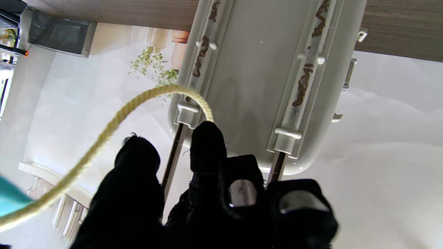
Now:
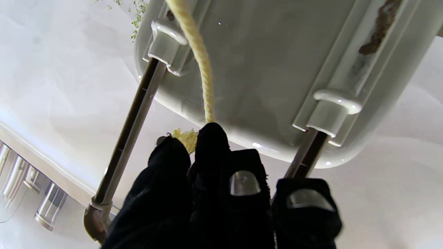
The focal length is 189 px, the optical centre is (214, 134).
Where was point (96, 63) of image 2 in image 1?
[131, 119]
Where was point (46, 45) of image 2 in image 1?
[93, 111]
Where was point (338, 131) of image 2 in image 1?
[292, 150]
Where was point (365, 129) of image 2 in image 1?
[312, 146]
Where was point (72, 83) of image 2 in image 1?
[114, 137]
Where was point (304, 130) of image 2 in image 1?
[274, 152]
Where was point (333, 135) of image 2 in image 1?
[289, 153]
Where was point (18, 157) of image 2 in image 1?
[74, 201]
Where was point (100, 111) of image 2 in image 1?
hidden
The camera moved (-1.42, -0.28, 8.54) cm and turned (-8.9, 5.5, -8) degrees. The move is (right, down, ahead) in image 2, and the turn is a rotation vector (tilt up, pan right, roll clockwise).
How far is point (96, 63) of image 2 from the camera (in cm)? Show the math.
Same point in image 1: (131, 119)
Lens distortion: small
With the camera's turn undone = (131, 119) rotated by (8.9, -5.5, 8) degrees = (111, 74)
Disparity in x = 111 − 96 = 15 px
Pixels from centre = 111 − 214 = -103 px
Depth = (focal length × move right − pixels from centre × move ahead) / disparity = (189 × (-1.42) − (-103) × 8.54) / 15 = (-268.38 − (-879.62)) / 15 = 611.24 / 15 = 40.7 cm
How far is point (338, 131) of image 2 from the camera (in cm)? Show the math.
Same point in image 1: (292, 150)
Lens distortion: small
With the camera's turn undone = (292, 150) rotated by (8.9, -5.5, 8) degrees = (270, 130)
Disparity in x = 270 − 338 = -68 px
Pixels from centre = 270 − 214 = 56 px
Depth = (focal length × move right − pixels from centre × move ahead) / disparity = (189 × (-1.42) − 56 × 8.54) / (-68) = (-268.38 − 478.24) / (-68) = -746.62 / (-68) = 11.0 cm
